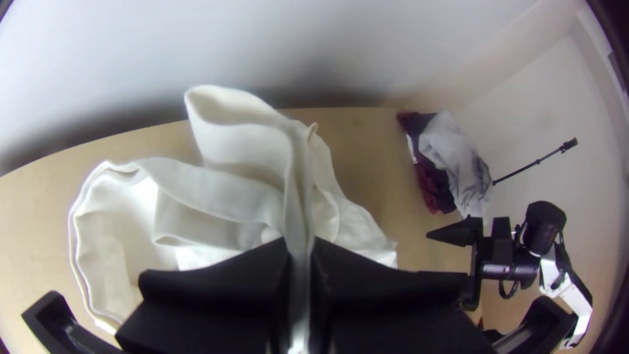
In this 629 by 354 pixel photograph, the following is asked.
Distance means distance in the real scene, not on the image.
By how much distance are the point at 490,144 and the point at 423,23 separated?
1.442m

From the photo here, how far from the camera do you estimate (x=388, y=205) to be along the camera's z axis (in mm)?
422

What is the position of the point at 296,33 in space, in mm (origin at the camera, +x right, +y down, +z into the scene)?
(-4, -273, 352)

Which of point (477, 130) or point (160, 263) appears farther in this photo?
point (477, 130)

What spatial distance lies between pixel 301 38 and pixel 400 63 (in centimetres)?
37.0

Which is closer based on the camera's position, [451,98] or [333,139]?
[333,139]

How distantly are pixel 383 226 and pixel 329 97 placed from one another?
1.346ft

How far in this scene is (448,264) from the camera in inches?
18.01

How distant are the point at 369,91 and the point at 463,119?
1.330 metres

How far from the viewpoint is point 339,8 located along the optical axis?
12.45 inches

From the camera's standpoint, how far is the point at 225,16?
261 millimetres

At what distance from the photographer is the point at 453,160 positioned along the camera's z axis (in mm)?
434

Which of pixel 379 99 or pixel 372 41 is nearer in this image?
pixel 372 41

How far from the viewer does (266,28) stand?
31.9 centimetres

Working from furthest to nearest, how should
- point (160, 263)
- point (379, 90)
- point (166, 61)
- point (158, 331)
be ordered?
point (379, 90)
point (166, 61)
point (160, 263)
point (158, 331)

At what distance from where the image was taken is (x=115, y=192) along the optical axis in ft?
0.698

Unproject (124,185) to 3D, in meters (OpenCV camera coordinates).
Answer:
(-0.209, 0.005, 0.212)

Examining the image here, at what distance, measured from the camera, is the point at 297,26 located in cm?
33.6

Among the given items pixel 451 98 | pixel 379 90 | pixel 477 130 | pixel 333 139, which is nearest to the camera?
pixel 333 139

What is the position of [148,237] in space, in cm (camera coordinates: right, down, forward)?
(-18.0, 6.8, 22.2)

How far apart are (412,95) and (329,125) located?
0.638 m

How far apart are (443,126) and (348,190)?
321 millimetres

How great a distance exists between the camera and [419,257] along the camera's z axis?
1.354ft
